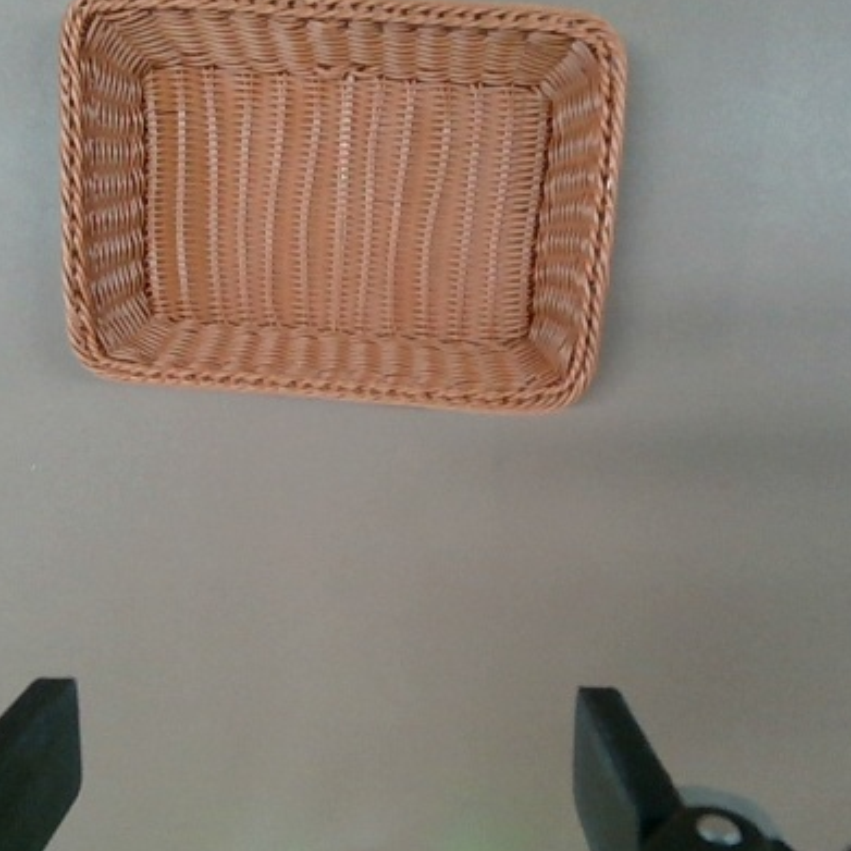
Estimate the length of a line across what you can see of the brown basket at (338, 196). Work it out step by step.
Real size ~ 34.5 cm
Edges: (63, 175), (613, 216)
Size in the image = sqrt((613 - 63)**2 + (216 - 175)**2) = 552 px
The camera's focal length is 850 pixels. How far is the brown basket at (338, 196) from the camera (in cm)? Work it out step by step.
Distance from the camera = focal length * real size / size in the image = 850 * 34.5 / 552 = 53.1 cm
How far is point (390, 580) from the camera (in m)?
0.651
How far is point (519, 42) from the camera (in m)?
0.515
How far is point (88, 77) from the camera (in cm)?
52.9
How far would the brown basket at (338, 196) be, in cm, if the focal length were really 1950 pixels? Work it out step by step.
Distance from the camera = focal length * real size / size in the image = 1950 * 34.5 / 552 = 121.9 cm
